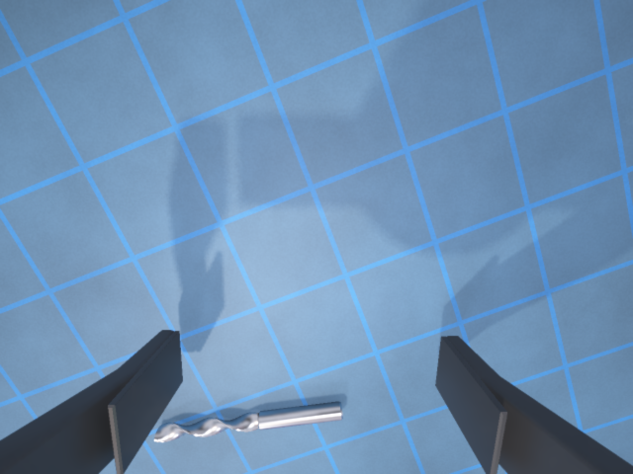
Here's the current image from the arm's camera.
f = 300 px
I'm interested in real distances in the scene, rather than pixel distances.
Give an estimate of the distance between point x=570, y=20 and point x=336, y=87.
82 millimetres
Give an estimate of the distance between point x=48, y=161 and point x=347, y=352.
135 millimetres
Give an estimate of the distance between point x=616, y=362 and point x=568, y=108.
112 millimetres
distance camera point x=570, y=20
103 millimetres
How far away from the viewer does point x=347, y=352 sit?
129 millimetres
Depth reading at point x=336, y=87?
107 millimetres
